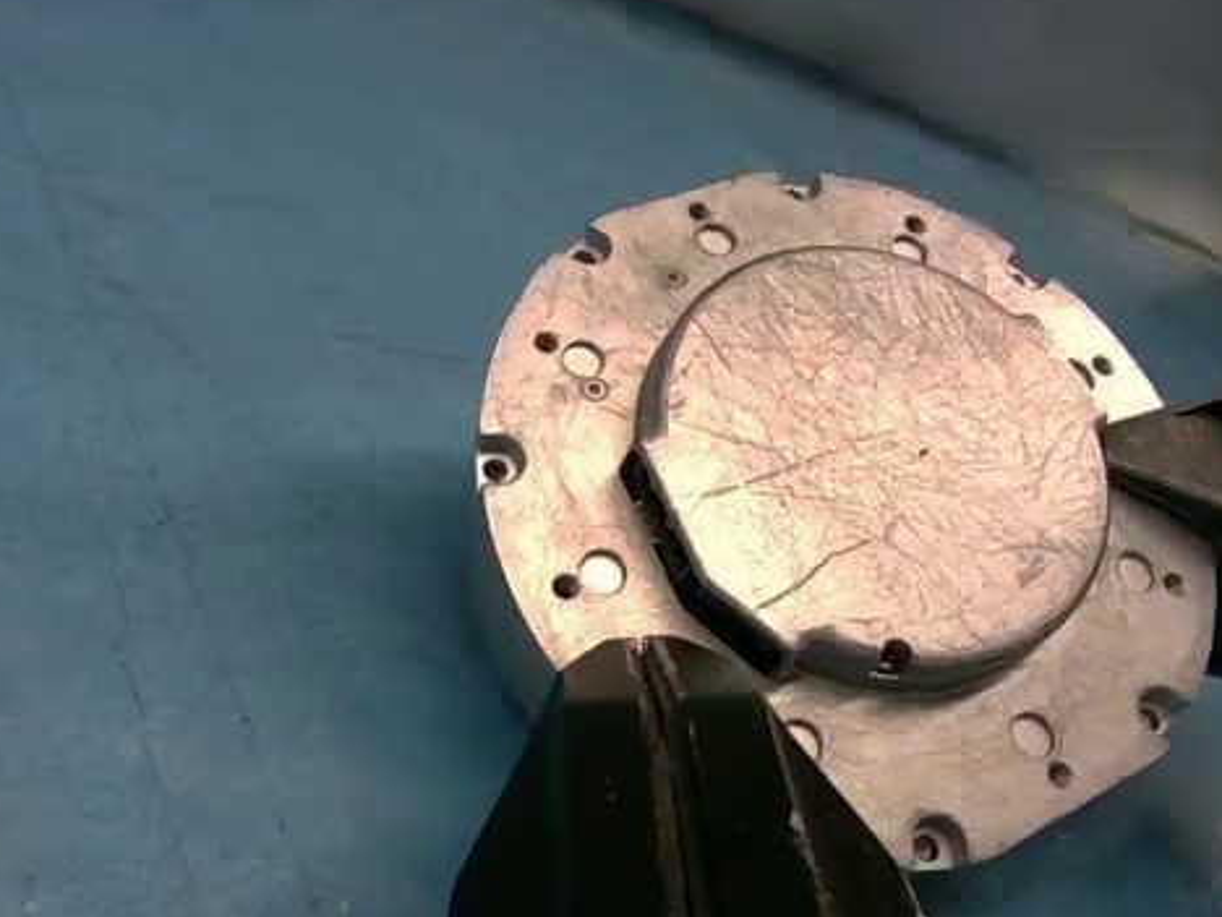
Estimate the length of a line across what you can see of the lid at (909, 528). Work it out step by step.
Real size ≈ 9.1 cm
Opposite edges: (494, 355), (1207, 652)
Apparent size = √((1207 − 494)² + (652 − 355)²) = 772 px
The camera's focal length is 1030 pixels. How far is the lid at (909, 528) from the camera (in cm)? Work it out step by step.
Distance from the camera = focal length × real size / apparent size = 1030 × 9.1 / 772 = 12.1 cm
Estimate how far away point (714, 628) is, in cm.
10.7
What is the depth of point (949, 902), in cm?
13.3
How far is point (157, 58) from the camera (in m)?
0.197
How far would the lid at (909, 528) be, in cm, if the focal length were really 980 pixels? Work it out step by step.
Distance from the camera = focal length × real size / apparent size = 980 × 9.1 / 772 = 11.6 cm
